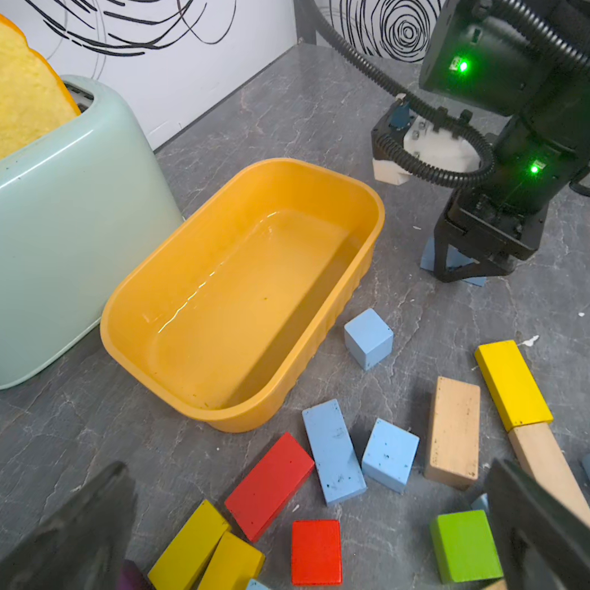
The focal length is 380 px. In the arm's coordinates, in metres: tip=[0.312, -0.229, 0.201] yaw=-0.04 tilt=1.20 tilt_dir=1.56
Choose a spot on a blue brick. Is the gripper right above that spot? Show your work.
Blue brick: at (325, 426)
Where the gripper would land: (336, 550)
Gap right in the image ~ -0.005 m
Gap up in the image ~ 0.071 m
Image right, in the arm's axes = (cos(yaw), sin(yaw)) = (cos(-0.04), sin(-0.04)) = (0.999, -0.040)
Image up, in the arm's axes = (-sin(yaw), cos(yaw)) = (0.040, 0.999)
Move = gap right * image right + gap up * image up = -0.005 * (0.999, -0.040) + 0.071 * (0.040, 0.999) = (-0.002, 0.071) m
New position = tip + move = (0.312, -0.229) + (-0.002, 0.071) = (0.310, -0.158) m
Length of the move = sqrt((-0.002)**2 + 0.071**2) = 0.071 m
Lined up (within 0.02 m)? 0.071 >= 0.02, so no
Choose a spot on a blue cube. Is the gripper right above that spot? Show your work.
Blue cube: at (366, 334)
Where the gripper would land: (336, 550)
Gap right in the image ~ 0.032 m
Gap up in the image ~ 0.131 m
Image right, in the arm's axes = (cos(yaw), sin(yaw)) = (cos(-0.04), sin(-0.04)) = (0.999, -0.040)
Image up, in the arm's axes = (-sin(yaw), cos(yaw)) = (0.040, 0.999)
Move = gap right * image right + gap up * image up = 0.032 * (0.999, -0.040) + 0.131 * (0.040, 0.999) = (0.037, 0.130) m
New position = tip + move = (0.312, -0.229) + (0.037, 0.130) = (0.349, -0.099) m
Length of the move = sqrt(0.037**2 + 0.130**2) = 0.135 m
Lined up (within 0.02 m)? 0.135 >= 0.02, so no
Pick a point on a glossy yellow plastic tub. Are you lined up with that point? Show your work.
Glossy yellow plastic tub: at (220, 318)
Where the gripper would land: (336, 550)
Gap right in the image ~ -0.102 m
Gap up in the image ~ 0.170 m
Image right, in the arm's axes = (cos(yaw), sin(yaw)) = (cos(-0.04), sin(-0.04)) = (0.999, -0.040)
Image up, in the arm's axes = (-sin(yaw), cos(yaw)) = (0.040, 0.999)
Move = gap right * image right + gap up * image up = -0.102 * (0.999, -0.040) + 0.170 * (0.040, 0.999) = (-0.095, 0.174) m
New position = tip + move = (0.312, -0.229) + (-0.095, 0.174) = (0.217, -0.055) m
Length of the move = sqrt((-0.095)**2 + 0.174**2) = 0.198 m
Lined up (within 0.02 m)? 0.198 >= 0.02, so no
